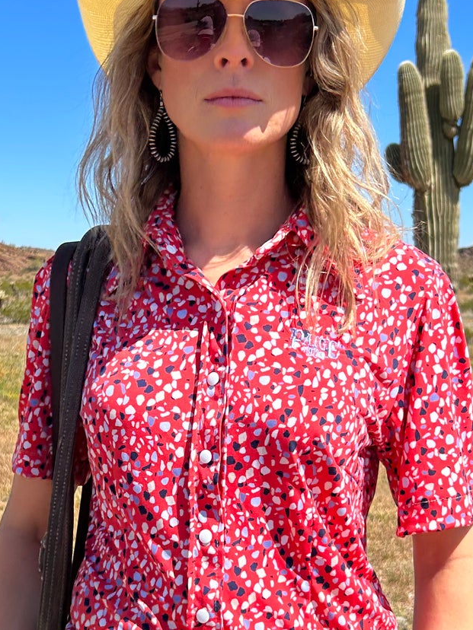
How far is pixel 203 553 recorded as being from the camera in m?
1.27

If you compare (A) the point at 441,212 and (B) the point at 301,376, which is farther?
(A) the point at 441,212

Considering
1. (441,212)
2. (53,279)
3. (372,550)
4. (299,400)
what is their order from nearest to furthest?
(299,400) → (53,279) → (372,550) → (441,212)

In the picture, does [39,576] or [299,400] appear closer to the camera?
[299,400]

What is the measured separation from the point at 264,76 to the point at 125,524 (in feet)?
2.15

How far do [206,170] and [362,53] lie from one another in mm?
392

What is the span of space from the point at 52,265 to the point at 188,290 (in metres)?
0.27

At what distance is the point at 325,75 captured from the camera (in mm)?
1537

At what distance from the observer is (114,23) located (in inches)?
69.3

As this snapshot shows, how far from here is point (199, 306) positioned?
4.59 ft

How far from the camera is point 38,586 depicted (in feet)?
4.99

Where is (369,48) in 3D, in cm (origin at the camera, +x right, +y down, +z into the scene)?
(23, -45, 177)

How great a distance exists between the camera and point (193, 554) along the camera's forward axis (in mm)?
1268

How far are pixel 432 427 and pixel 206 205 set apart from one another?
0.46 meters

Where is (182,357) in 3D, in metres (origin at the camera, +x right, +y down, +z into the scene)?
(-0.07, 0.06, 1.35)

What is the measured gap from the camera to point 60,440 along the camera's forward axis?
1447mm

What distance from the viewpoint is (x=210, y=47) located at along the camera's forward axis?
1463mm

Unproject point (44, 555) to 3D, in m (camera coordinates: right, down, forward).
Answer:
(-0.28, 0.36, 1.45)

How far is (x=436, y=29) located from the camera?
59.2 feet

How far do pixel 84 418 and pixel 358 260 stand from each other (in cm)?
44

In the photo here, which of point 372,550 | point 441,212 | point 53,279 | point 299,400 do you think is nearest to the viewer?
point 299,400

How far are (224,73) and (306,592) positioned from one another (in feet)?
2.37

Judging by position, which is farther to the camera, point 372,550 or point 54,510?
point 372,550
